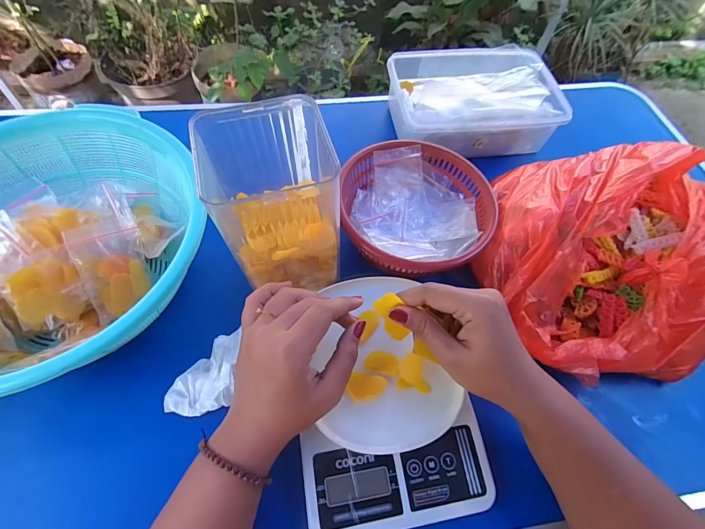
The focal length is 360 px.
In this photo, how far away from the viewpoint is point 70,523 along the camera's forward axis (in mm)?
303

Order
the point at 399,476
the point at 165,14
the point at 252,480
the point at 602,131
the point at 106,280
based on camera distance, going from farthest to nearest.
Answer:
the point at 165,14
the point at 602,131
the point at 106,280
the point at 399,476
the point at 252,480

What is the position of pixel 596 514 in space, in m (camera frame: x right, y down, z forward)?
(0.182, 0.187, 0.270)

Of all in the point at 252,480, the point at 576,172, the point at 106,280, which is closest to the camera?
the point at 252,480

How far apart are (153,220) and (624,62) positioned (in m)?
1.681

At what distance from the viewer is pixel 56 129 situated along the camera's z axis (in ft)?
1.316

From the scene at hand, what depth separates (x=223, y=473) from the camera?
9.84 inches

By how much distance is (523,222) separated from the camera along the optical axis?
1.234 feet

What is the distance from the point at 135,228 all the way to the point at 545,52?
1.636 metres

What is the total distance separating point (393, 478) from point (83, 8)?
212.5cm

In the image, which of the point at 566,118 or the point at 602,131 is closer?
the point at 566,118

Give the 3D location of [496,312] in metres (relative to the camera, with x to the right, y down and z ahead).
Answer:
(0.106, 0.035, 0.265)

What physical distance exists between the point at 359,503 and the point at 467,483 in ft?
0.309

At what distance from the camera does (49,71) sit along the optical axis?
127.9 cm

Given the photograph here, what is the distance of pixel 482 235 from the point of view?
39.5cm

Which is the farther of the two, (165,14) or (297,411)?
(165,14)

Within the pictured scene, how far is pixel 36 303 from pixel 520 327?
1.449 ft

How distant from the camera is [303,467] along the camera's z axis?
305mm

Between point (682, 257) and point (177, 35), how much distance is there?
1.517 metres

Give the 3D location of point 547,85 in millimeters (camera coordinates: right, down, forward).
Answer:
(280, -257, 519)

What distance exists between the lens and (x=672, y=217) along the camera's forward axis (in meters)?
0.384

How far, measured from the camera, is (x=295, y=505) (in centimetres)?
29.5

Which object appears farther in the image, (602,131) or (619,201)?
(602,131)
